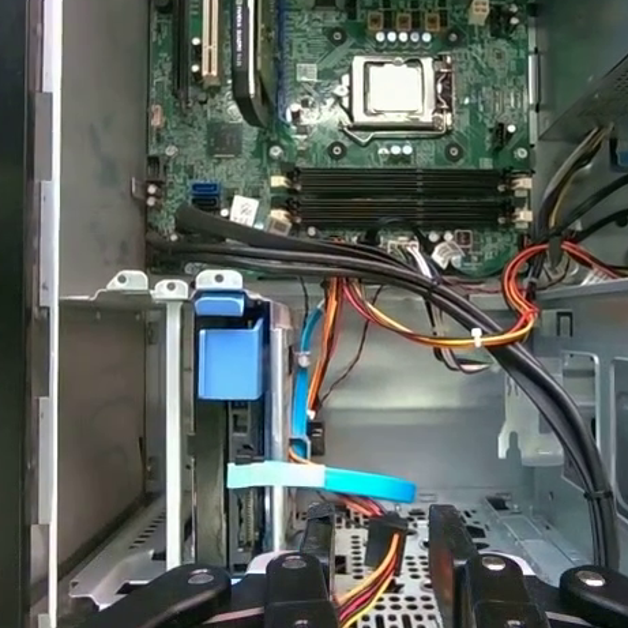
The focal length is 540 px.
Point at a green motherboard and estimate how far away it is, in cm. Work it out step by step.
Location: (393, 81)
Opposite edges: (149, 127), (527, 127)
Apparent size = 527 - 149 = 378 px
Actual size ≈ 24.2 cm
Depth = focal length × actual size / apparent size = 540 × 24.2 / 378 = 34.6 cm
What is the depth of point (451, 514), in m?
0.15
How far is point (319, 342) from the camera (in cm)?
29.5
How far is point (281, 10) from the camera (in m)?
0.34
